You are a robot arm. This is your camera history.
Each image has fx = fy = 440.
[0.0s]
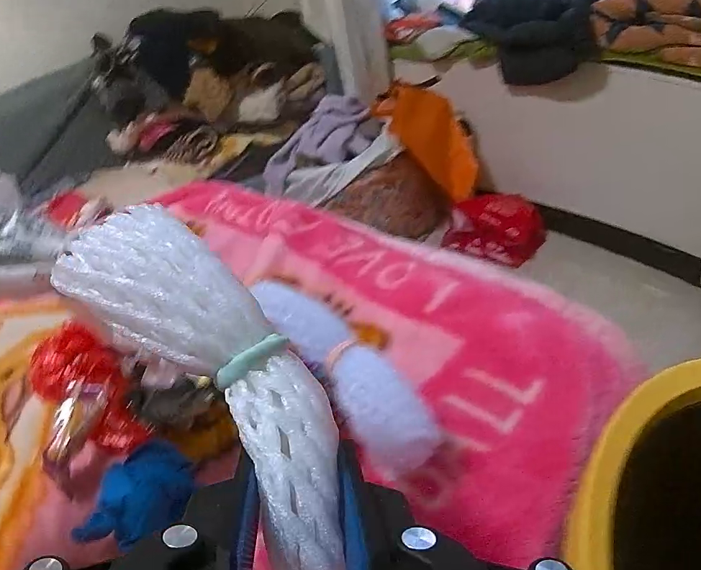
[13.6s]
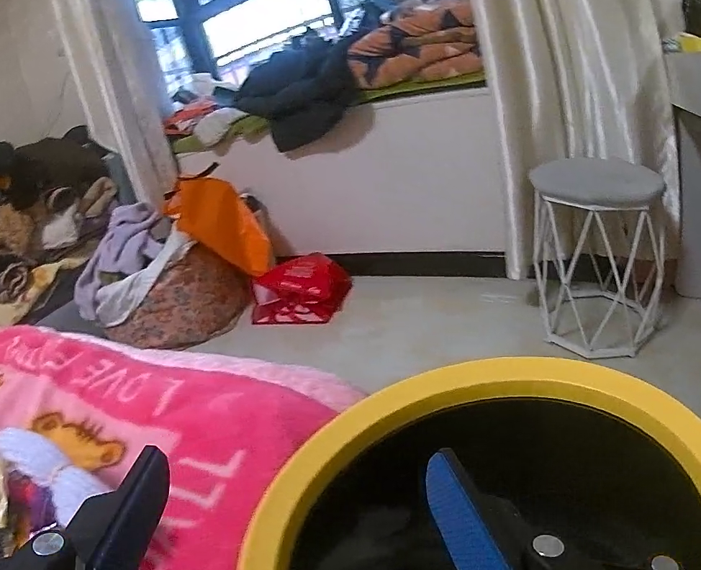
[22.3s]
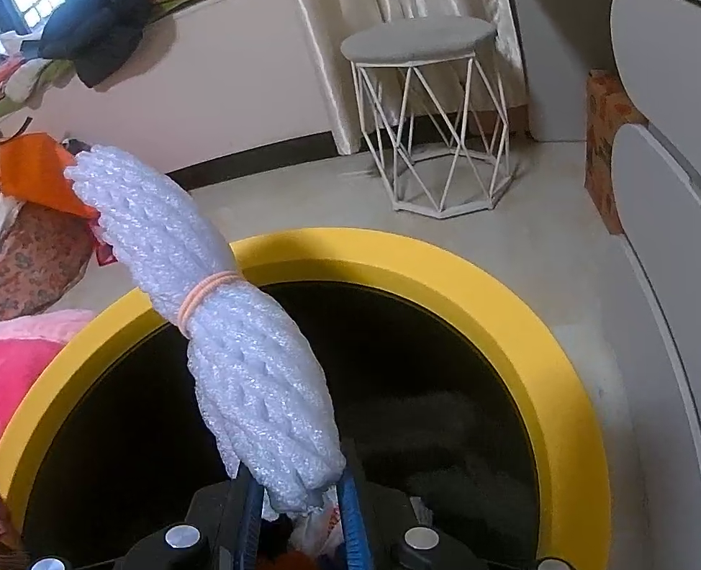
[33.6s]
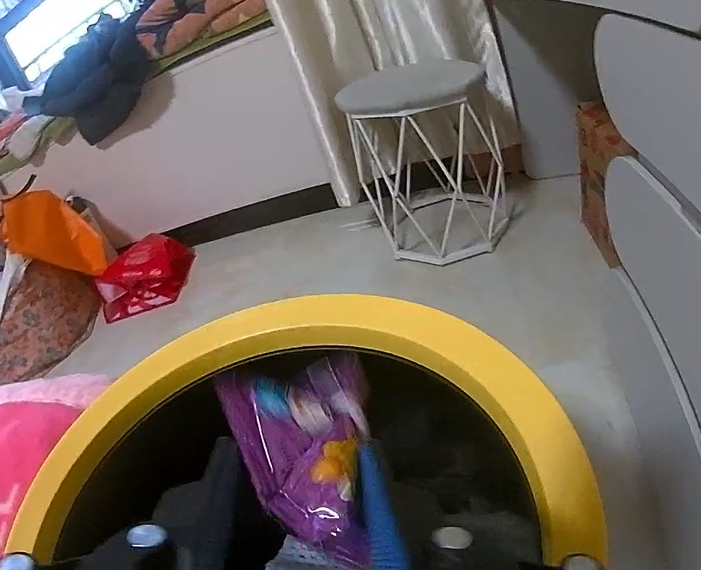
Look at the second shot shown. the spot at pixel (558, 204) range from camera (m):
0.92
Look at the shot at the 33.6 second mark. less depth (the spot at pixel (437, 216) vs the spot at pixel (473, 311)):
spot at pixel (473, 311)
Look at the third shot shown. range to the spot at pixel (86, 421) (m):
0.20
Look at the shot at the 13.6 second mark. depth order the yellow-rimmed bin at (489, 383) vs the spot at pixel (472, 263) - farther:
spot at pixel (472, 263)
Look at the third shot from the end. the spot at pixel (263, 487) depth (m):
0.26
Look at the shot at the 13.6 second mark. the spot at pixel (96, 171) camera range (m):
1.69
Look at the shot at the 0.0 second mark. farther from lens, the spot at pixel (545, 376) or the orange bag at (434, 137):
orange bag at (434, 137)
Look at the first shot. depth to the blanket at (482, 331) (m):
0.32
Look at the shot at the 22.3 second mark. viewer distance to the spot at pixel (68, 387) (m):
0.20
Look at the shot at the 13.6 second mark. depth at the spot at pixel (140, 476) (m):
0.09
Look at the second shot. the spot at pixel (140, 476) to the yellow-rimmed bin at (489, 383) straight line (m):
0.24
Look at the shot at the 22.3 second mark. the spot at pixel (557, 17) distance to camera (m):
0.93
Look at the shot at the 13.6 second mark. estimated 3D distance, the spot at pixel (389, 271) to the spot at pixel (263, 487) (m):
1.43
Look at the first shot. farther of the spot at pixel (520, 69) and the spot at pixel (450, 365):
spot at pixel (520, 69)
